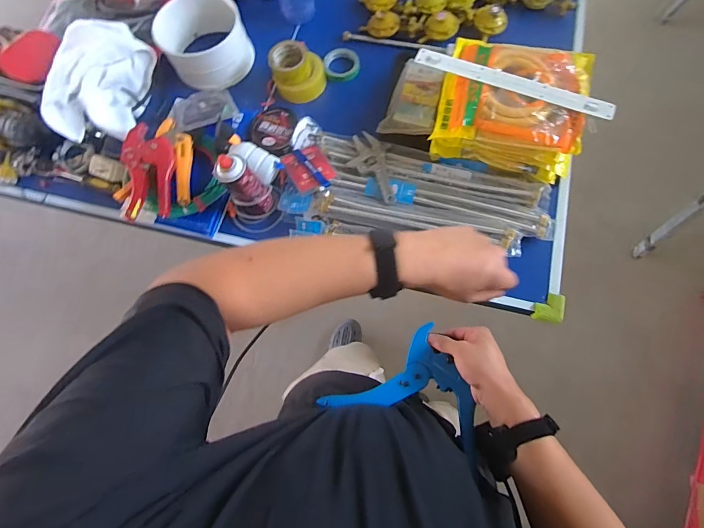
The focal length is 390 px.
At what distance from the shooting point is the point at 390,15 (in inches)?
38.71

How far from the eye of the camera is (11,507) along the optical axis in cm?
21.1

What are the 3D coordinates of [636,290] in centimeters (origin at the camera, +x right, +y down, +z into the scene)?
(140.8, 12.4, 183.7)

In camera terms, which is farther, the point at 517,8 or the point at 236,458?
the point at 517,8

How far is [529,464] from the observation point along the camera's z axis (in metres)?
0.454

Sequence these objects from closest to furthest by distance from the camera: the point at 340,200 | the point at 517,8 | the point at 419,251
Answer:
the point at 419,251
the point at 340,200
the point at 517,8

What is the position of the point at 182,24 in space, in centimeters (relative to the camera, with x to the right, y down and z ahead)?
(-44.7, -64.0, 103.5)

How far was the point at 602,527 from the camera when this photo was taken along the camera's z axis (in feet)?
1.322

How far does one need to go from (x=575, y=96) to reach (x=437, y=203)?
0.335 meters

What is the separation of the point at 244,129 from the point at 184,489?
842mm

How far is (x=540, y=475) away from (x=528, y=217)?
1.693 feet

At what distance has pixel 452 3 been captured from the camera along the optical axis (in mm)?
989

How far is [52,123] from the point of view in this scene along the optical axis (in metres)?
0.910

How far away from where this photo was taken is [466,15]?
0.969 metres

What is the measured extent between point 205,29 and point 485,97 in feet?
2.788

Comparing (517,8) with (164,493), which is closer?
(164,493)

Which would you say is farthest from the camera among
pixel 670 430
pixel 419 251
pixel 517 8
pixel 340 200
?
pixel 670 430

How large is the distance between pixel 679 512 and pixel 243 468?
5.952 feet

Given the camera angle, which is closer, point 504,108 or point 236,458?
point 236,458

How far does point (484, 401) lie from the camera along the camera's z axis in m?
0.509

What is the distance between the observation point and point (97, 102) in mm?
929

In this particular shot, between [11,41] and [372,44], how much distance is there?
93.1 cm

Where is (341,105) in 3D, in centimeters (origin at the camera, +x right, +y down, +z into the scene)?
(-2.3, -42.0, 100.7)
